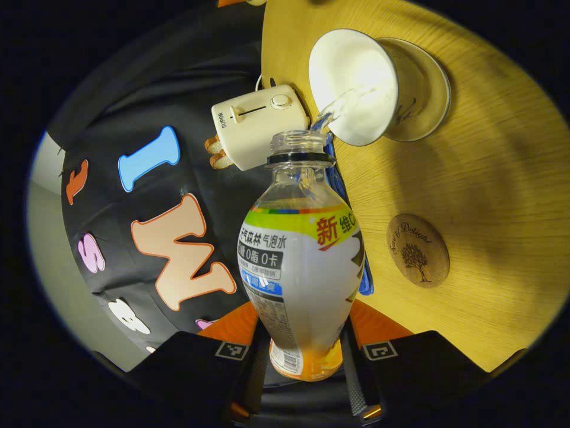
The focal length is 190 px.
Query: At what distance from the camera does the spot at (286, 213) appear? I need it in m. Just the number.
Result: 0.077
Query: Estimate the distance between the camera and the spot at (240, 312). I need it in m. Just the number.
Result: 0.103
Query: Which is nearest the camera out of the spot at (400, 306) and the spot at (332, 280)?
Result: spot at (332, 280)
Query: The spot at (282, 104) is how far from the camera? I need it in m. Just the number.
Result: 0.288
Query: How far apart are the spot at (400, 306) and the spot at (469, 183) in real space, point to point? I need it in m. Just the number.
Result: 0.266
